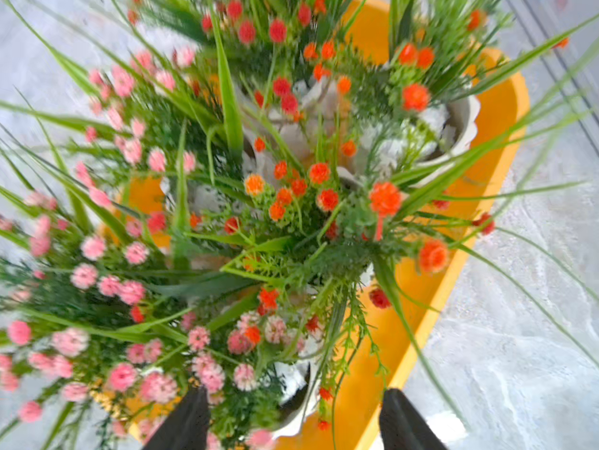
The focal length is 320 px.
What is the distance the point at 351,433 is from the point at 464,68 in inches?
9.45

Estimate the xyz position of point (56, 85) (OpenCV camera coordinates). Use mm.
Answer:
(-311, -167, 413)

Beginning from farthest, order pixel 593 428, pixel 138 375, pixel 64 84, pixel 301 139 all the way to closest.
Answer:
pixel 64 84 > pixel 593 428 > pixel 301 139 > pixel 138 375

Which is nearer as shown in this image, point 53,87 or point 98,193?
point 98,193

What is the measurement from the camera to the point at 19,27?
44.2cm

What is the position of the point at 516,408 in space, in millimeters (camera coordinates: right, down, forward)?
(185, 146, 275)

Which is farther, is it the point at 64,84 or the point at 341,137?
the point at 64,84

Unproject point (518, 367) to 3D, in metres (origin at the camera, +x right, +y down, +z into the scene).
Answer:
(0.191, 0.115, 0.280)

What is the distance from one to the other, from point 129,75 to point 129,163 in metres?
0.047

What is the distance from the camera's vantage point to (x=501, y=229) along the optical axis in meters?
0.293

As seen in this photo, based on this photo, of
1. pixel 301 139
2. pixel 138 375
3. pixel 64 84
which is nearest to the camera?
pixel 138 375

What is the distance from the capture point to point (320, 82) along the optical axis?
0.605 feet

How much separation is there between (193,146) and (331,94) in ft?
0.273

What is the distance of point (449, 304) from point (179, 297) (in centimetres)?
23.8

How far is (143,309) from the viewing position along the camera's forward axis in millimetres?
170

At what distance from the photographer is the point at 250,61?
199mm

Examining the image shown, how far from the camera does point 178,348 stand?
0.541ft

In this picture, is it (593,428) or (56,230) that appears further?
(593,428)

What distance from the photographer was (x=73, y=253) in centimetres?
17.3

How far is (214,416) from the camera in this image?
16.3 centimetres

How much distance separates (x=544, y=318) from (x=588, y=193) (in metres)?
0.116

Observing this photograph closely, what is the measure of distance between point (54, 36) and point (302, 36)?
42.5 cm

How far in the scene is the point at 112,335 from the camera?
15.9 centimetres
